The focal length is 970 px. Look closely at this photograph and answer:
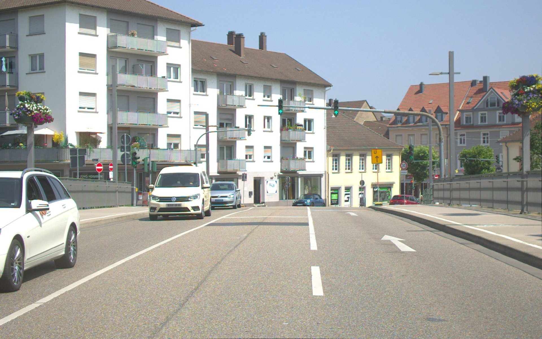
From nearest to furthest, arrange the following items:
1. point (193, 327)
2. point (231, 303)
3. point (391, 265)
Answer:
point (193, 327), point (231, 303), point (391, 265)

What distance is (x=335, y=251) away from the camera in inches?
657

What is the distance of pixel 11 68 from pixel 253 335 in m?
66.4

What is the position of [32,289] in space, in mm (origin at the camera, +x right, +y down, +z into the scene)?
(-2859, 1475, 11655)

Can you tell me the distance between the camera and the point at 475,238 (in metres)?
20.3

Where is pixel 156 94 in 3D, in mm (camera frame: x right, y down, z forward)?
(-8869, -5582, 76143)

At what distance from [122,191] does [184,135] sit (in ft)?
104

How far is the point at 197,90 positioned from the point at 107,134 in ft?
35.2

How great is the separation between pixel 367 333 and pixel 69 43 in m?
64.1

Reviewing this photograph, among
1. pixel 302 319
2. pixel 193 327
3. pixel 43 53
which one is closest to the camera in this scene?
pixel 193 327

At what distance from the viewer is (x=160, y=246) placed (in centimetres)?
1804

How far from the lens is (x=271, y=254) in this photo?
15.9 m

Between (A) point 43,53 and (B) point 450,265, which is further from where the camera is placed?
(A) point 43,53

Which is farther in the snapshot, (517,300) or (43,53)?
(43,53)

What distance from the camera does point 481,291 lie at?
11.5 meters

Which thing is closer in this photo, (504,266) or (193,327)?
(193,327)

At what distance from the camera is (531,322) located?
30.1 ft

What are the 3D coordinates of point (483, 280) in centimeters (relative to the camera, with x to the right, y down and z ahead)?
(277, 148, 1251)

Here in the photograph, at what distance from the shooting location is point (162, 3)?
79.3m

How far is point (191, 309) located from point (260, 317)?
846 millimetres

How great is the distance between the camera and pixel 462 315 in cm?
950

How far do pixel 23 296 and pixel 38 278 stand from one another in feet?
3.03

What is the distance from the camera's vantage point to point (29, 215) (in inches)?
473
